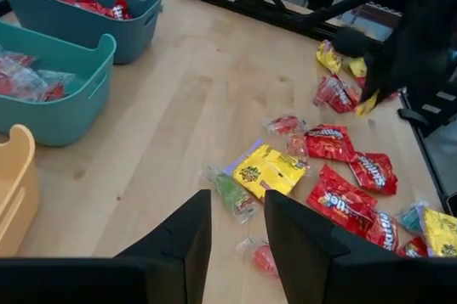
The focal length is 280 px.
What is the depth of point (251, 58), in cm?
52.6
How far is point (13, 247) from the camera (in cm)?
21.7
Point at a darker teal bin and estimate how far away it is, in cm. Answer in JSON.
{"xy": [50, 17], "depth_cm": 36.7}
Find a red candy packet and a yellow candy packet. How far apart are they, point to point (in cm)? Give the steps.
Red candy packet: pixel (372, 166), depth ≈ 39.2 cm
Yellow candy packet: pixel (266, 170), depth ≈ 34.0 cm
Offset across the image ≈ 16.1 cm
Depth offset = 39.2 − 34.0 = 5.2 cm
Straight-line distance = √(offset across the image² + depth offset²) = √(16.1² + 5.2²) = 16.9 cm
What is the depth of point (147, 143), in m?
0.34
